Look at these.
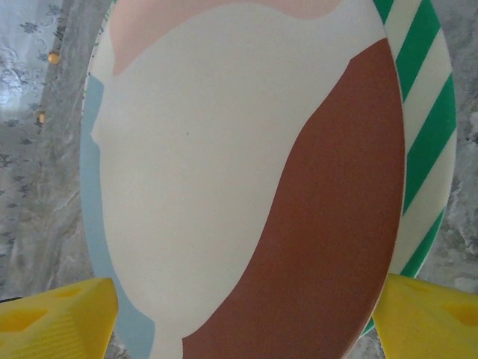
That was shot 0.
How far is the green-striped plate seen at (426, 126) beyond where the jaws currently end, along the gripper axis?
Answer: 0.017 m
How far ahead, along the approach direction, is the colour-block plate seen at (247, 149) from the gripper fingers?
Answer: 0.067 m
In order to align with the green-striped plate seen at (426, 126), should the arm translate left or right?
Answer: Right
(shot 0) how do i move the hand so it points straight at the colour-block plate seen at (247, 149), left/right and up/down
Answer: 0.003 m right and 0.024 m up
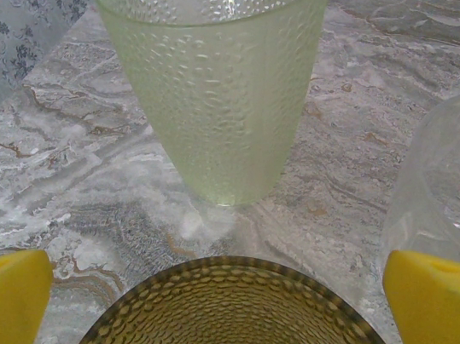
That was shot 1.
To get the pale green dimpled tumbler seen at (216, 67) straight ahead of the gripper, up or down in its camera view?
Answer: Up
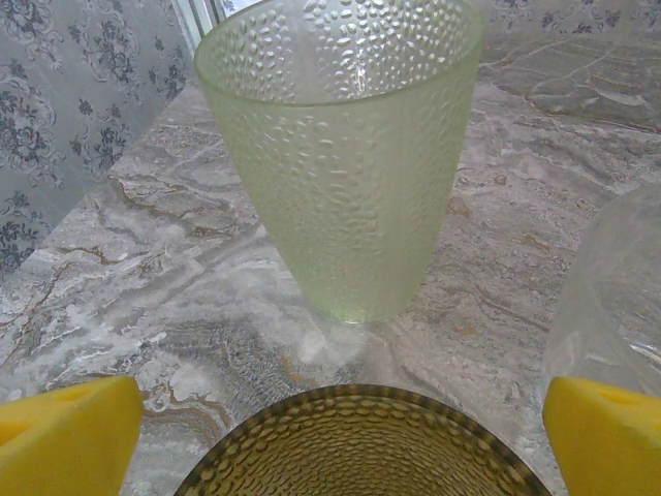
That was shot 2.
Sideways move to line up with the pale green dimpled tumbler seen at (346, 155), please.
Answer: 0.001 m right
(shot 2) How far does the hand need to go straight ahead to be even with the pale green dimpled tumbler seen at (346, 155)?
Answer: 0.028 m
